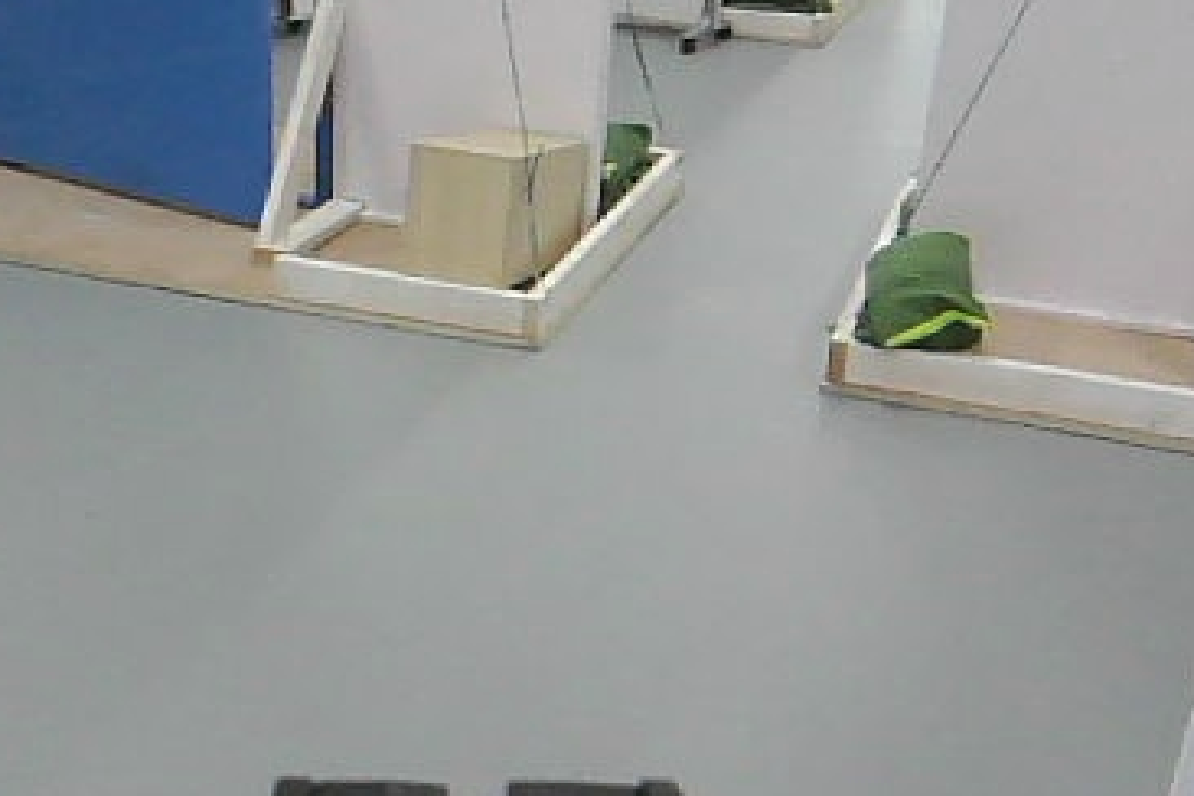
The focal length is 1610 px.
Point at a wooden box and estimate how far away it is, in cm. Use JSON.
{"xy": [471, 226], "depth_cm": 301.5}
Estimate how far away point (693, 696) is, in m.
1.924
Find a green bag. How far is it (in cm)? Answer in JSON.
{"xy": [921, 301], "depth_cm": 273.6}
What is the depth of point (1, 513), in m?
2.276
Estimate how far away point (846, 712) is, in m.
1.903
